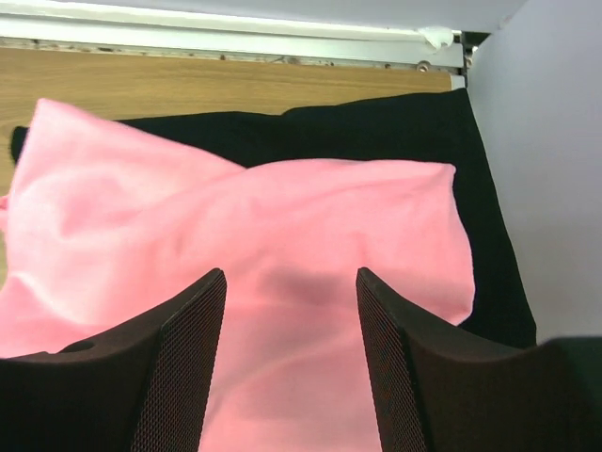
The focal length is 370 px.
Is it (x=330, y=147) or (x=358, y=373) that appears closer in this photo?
(x=358, y=373)

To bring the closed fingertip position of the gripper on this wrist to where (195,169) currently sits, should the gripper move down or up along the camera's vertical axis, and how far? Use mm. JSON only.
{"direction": "up", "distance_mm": 53}

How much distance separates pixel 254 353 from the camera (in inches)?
7.32

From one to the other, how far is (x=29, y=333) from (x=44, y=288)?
0.074ft

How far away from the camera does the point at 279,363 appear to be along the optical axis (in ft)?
0.614

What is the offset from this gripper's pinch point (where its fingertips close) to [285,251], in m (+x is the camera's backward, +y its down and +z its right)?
(-0.042, -0.007, -0.004)

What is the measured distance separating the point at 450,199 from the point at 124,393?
0.603 feet

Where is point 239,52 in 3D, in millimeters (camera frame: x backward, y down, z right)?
(-297, -142, -51)

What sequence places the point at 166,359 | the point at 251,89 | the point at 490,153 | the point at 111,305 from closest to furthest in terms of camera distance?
the point at 166,359 < the point at 111,305 < the point at 251,89 < the point at 490,153

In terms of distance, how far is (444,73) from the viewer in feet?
0.963

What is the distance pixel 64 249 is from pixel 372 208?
162mm

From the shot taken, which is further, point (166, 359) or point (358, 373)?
point (358, 373)

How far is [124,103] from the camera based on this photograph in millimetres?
262

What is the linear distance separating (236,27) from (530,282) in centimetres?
28.9

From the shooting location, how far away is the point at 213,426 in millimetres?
178

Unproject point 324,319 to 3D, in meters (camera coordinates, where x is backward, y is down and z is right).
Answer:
(-0.194, 0.047, 0.011)

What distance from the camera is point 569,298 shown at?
229 mm

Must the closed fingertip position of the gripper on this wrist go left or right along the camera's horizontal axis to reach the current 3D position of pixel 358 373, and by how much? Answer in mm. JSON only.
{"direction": "right", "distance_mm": 34}

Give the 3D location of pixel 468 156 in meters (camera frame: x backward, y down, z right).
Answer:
(-0.234, -0.045, 0.105)

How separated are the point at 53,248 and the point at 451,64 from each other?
323mm

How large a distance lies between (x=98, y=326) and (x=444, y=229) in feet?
0.605

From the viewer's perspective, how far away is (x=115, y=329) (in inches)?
3.54

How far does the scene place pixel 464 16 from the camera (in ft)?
0.951

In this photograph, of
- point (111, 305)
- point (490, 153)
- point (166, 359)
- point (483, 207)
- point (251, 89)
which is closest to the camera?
point (166, 359)

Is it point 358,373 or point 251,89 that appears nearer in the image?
point 358,373

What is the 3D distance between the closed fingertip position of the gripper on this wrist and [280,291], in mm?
45

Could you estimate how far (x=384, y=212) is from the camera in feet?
0.649
